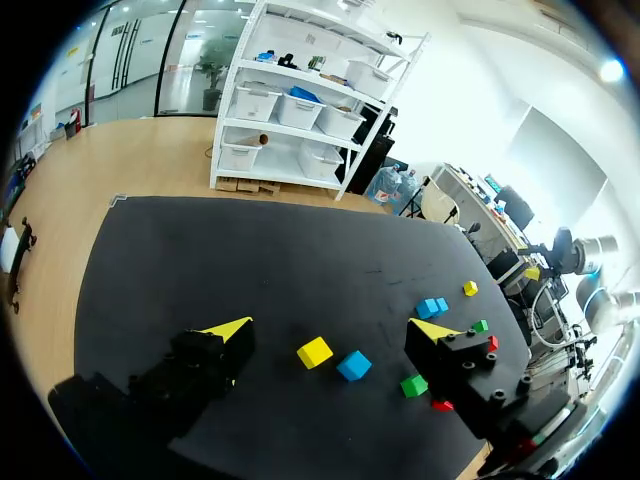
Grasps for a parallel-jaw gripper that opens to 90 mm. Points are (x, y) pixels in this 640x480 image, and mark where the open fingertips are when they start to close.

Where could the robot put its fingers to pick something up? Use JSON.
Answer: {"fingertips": [[293, 370], [329, 339]]}

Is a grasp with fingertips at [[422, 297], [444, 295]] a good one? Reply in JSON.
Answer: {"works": false, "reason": "misses"}

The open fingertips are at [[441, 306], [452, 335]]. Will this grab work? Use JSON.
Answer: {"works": false, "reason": "slips"}

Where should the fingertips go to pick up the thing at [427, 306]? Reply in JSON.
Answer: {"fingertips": [[415, 300], [441, 319]]}

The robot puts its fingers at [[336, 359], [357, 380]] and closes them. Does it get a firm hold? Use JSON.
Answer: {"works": true}

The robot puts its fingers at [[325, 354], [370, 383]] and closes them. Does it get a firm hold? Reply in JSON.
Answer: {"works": false, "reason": "blocked"}

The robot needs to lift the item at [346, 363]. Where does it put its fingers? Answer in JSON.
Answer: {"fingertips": [[336, 354], [362, 380]]}

